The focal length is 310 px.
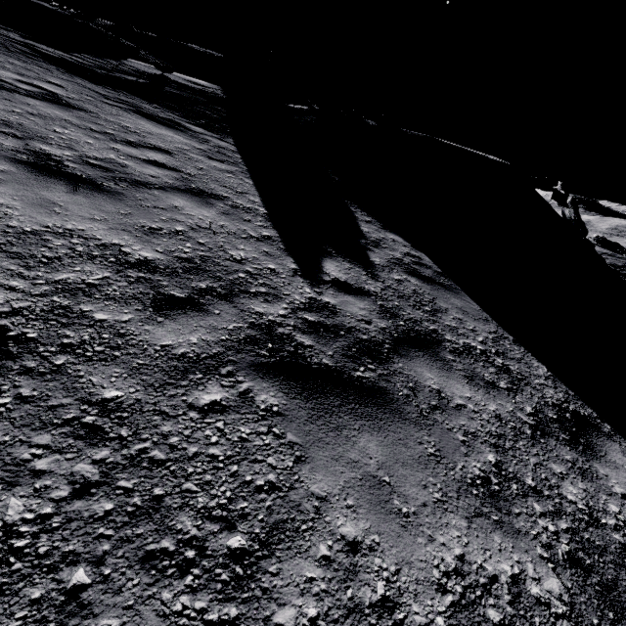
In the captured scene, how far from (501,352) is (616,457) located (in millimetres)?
1633

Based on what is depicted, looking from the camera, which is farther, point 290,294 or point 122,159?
point 122,159

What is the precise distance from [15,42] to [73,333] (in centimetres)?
1507

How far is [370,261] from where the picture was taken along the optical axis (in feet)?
18.3

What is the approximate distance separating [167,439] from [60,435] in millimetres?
510

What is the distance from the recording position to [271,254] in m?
4.30

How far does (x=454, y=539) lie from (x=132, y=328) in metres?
2.62

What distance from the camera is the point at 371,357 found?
3230 mm

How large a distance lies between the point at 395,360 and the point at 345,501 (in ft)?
5.70

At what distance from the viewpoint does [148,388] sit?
2000 mm

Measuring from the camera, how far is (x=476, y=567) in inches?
73.8

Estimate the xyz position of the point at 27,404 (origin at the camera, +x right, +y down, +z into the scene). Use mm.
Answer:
(-1517, 487, 1665)

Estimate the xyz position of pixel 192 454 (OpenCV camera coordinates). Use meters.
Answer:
(-0.69, 0.80, 1.78)

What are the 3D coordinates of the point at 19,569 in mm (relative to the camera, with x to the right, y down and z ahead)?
(-1123, 981, 1196)

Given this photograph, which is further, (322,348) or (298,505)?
(322,348)

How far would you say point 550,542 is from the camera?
87.5 inches

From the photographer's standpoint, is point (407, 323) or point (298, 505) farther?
point (407, 323)

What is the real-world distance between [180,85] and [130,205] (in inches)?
608

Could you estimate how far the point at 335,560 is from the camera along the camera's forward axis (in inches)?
63.8

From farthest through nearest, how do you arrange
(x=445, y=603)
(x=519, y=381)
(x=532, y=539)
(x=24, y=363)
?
(x=519, y=381) → (x=532, y=539) → (x=24, y=363) → (x=445, y=603)

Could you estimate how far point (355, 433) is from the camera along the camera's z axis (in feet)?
7.69

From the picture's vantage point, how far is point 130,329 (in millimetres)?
2332

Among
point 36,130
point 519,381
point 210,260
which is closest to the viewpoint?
point 210,260
